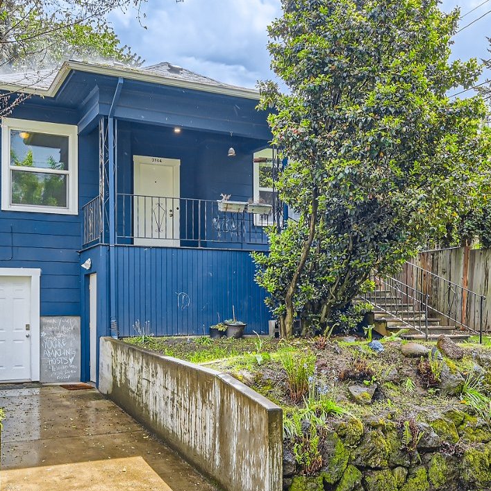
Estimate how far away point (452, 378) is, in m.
5.422
